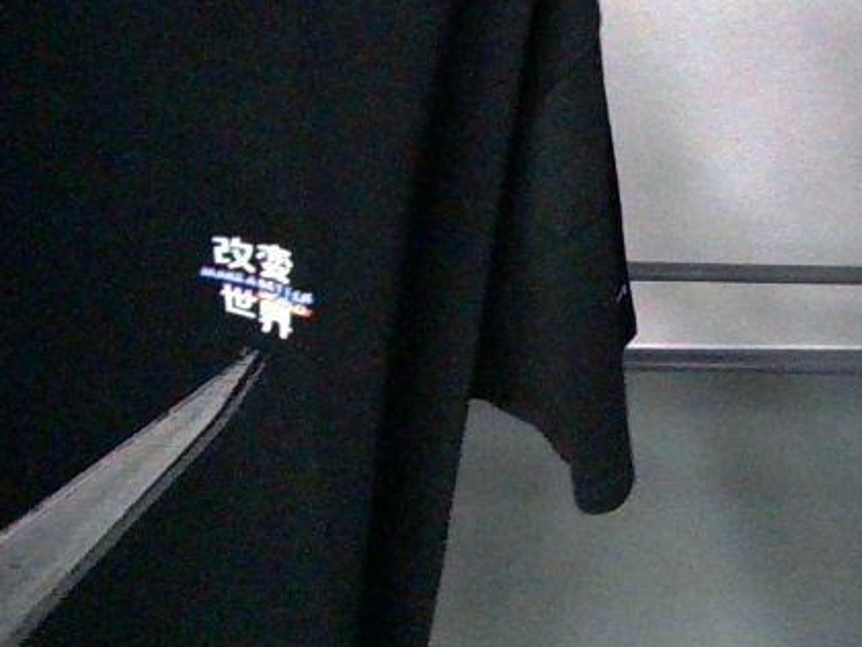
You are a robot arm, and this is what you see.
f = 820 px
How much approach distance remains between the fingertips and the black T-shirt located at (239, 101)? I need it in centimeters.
I'd say 19.2 cm.
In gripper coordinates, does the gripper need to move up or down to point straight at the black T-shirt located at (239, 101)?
Shift down.
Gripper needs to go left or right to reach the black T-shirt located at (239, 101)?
Left for the black T-shirt located at (239, 101).
